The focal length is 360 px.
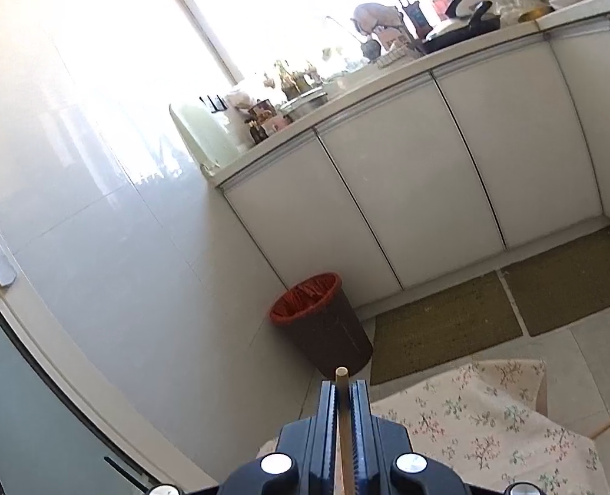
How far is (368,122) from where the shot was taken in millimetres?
1071

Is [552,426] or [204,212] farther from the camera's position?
[204,212]

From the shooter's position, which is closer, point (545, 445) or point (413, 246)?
point (545, 445)

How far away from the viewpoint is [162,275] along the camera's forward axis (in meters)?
0.899

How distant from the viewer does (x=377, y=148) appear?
109.9cm

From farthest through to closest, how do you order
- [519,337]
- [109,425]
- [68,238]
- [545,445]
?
[519,337] → [68,238] → [109,425] → [545,445]

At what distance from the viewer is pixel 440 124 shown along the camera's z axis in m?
1.015

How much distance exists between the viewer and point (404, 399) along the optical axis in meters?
0.576

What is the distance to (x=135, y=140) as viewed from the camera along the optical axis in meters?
0.999

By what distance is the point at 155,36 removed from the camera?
4.242 feet

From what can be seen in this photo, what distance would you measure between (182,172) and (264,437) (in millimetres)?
867

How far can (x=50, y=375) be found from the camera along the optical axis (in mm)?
434

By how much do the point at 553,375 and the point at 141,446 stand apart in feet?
3.017

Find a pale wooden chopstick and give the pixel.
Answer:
(348, 479)

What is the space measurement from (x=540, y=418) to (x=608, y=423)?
1.067 ft

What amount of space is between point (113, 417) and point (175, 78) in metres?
1.295

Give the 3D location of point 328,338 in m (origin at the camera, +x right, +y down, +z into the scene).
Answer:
(0.073, 0.285, 1.113)

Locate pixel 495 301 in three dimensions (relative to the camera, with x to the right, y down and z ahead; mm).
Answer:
(624, 164, 1065)
